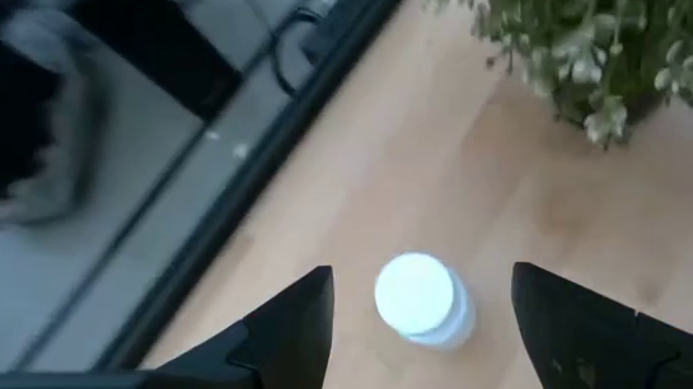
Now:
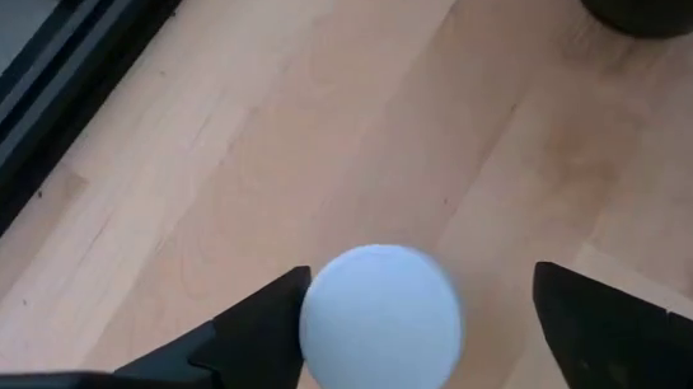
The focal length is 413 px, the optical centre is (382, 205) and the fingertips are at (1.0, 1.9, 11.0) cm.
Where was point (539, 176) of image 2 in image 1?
[533, 226]
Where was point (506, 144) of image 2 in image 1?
[511, 207]
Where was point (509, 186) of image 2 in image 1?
[512, 234]
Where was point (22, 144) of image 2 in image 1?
[234, 208]
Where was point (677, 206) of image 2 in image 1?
[628, 244]
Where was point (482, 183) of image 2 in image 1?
[494, 233]
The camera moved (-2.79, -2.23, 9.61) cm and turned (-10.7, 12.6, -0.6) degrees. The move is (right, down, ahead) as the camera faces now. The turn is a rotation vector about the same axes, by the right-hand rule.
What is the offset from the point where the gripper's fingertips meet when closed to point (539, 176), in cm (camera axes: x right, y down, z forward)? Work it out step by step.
Match in image 1: (533, 226)
Lens distortion: small
Without the rotation = (533, 226) rotated by (10.7, -12.6, 0.6) degrees = (437, 150)
Disparity in x = 437 - 539 = -102 px
Pixels from centre = 437 - 382 = 55 px
Depth = (focal length · move right - pixels from centre · move ahead) / disparity = (413 · (-2.79) - 55 · 9.61) / (-102) = (-1152.27 - 528.55) / (-102) = -1680.82 / (-102) = 16.5 cm
Right of the camera = (x - centre x) · depth / focal length = (539 - 382) · 16.5 / 413 = 6.3 cm
Down from the camera = (y - centre y) · depth / focal length = (176 - 205) · 16.5 / 413 = -1.2 cm
From the fingertips = (right, down, depth) - fingertips = (6.3, -1.2, 16.5) - (1.0, 1.9, 11.0) = (5.3, -3.1, 5.5) cm
Between the fingers? no
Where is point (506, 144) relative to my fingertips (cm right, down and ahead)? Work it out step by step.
Match in image 1: (511, 207)
Lens distortion: small
Without the rotation = (511, 207) rotated by (10.7, -12.6, 0.6) degrees = (418, 131)
Disparity in x = 418 - 506 = -88 px
Pixels from centre = 418 - 382 = 36 px
Depth = (focal length · move right - pixels from centre · move ahead) / disparity = (413 · (-2.79) - 36 · 9.61) / (-88) = (-1152.27 - 345.96) / (-88) = -1498.23 / (-88) = 17.0 cm
Right of the camera = (x - centre x) · depth / focal length = (506 - 382) · 17.0 / 413 = 5.1 cm
Down from the camera = (y - centre y) · depth / focal length = (144 - 205) · 17.0 / 413 = -2.5 cm
From the fingertips = (right, down, depth) - fingertips = (5.1, -2.5, 17.0) - (1.0, 1.9, 11.0) = (4.1, -4.4, 6.0) cm
Between the fingers? no
